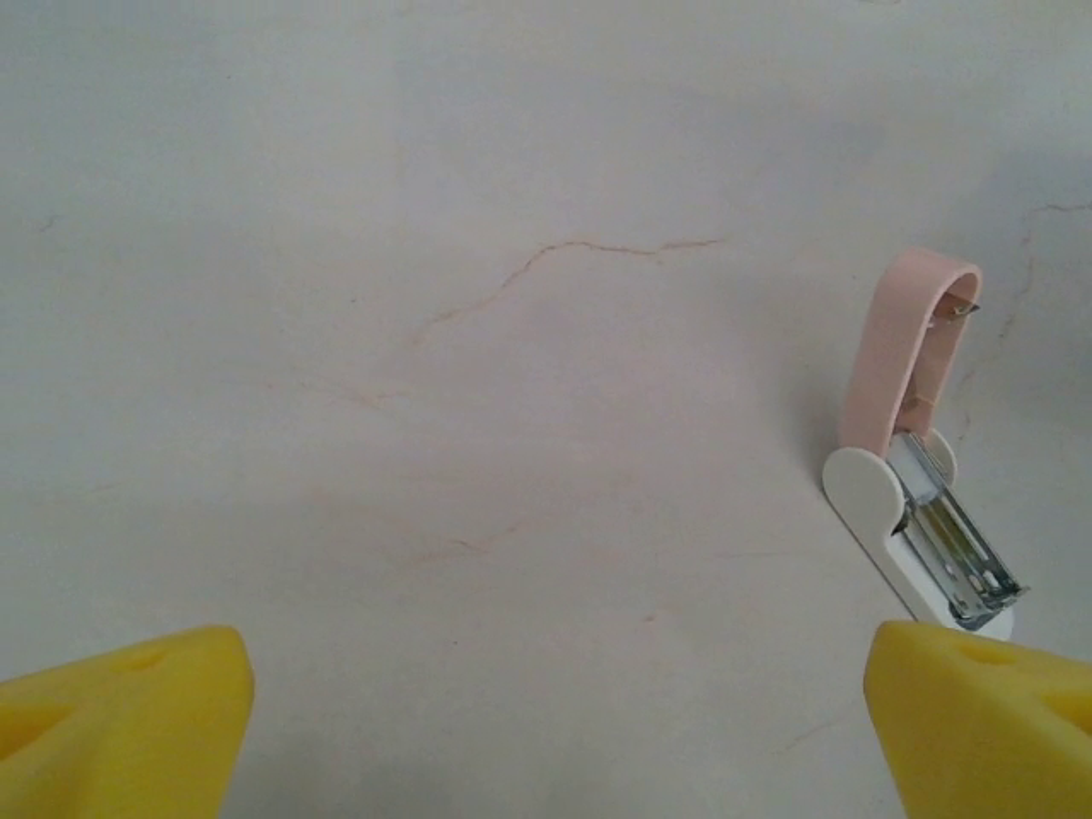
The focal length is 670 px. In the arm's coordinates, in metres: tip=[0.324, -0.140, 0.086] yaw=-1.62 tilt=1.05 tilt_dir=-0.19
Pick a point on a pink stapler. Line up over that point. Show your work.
Pink stapler: at (889, 478)
Spot straight below the gripper: (484, 730)
Error right in the image ≈ 0.104 m
Error up in the image ≈ 0.062 m
Image right, in the arm's axes = (cos(yaw), sin(yaw)) = (cos(-1.62), sin(-1.62)) = (-0.049, -0.999)
Image up, in the arm's axes = (-sin(yaw), cos(yaw)) = (0.999, -0.049)
Move = error right · image right + error up · image up = 0.104 · (-0.049, -0.999) + 0.062 · (0.999, -0.049) = (0.057, -0.107) m
Target = tip + move = (0.324, -0.140) + (0.057, -0.107) = (0.381, -0.247) m
Distance to move = √(0.057² + (-0.107)²) = 0.121 m
Lined up before the move (within 0.02 m)? 0.121 ≥ 0.02, so no
